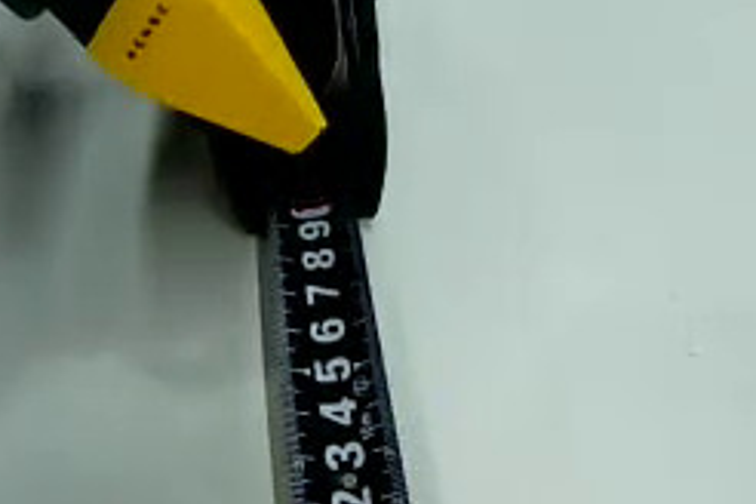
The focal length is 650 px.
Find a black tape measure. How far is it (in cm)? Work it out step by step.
Pixel: (336, 456)
Opposite edges: (275, 415), (389, 394)
Apparent span = sqrt((389 - 275)^2 + (415 - 394)^2) = 116 px
Physical span: about 2.4 cm
Depth = focal length * physical span / apparent span = 650 * 2.4 / 116 = 13.4 cm
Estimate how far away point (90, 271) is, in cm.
17.7
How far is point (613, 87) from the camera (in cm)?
20.7
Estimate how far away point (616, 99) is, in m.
0.203
